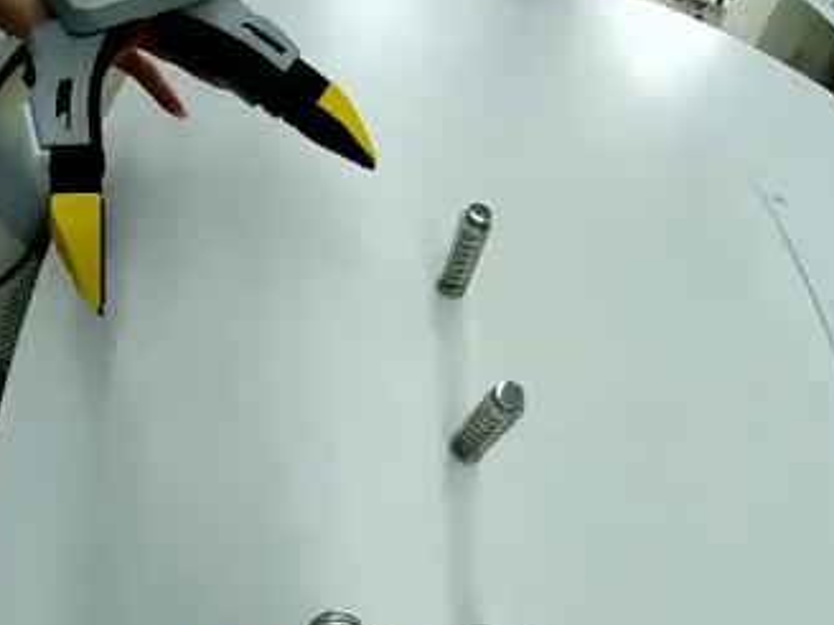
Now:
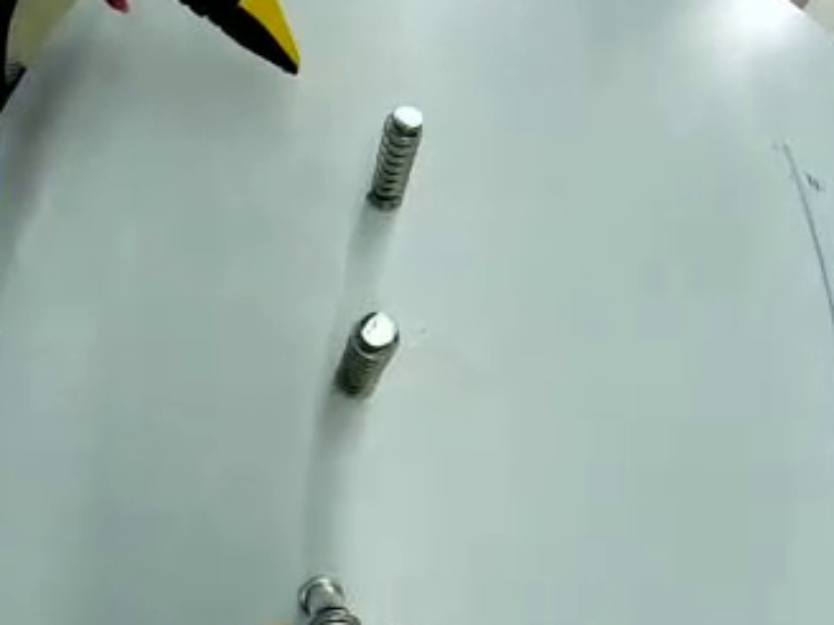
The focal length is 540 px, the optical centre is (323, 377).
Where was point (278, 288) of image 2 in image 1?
[381, 376]
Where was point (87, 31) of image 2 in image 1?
[134, 144]
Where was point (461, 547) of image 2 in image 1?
[578, 575]
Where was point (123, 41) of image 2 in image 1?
[177, 151]
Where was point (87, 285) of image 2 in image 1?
[196, 391]
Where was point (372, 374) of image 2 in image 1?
[490, 439]
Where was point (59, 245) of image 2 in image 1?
[157, 354]
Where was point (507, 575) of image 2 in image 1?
[618, 591]
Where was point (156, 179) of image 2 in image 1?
[242, 286]
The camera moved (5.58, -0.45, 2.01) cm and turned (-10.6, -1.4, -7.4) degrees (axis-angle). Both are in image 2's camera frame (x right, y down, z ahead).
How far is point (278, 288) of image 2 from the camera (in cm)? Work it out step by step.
Same point in image 1: (381, 376)
Lens distortion: small
Corrected for the turn = (381, 376) rotated by (10.6, 1.4, 7.4) degrees = (402, 284)
Disparity in x = 402 − 278 = 124 px
Pixels from centre = 402 − 323 = 79 px
Depth = (focal length × move right − pixels from centre × move ahead) / disparity = (540 × 5.58 − 79 × 2.01) / 124 = (3013.2 − 158.79) / 124 = 2854.41 / 124 = 23.0 cm
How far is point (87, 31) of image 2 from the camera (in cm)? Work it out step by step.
Same point in image 1: (134, 144)
Lens distortion: too large to triangulate
Estimated depth ≈ 27.2 cm
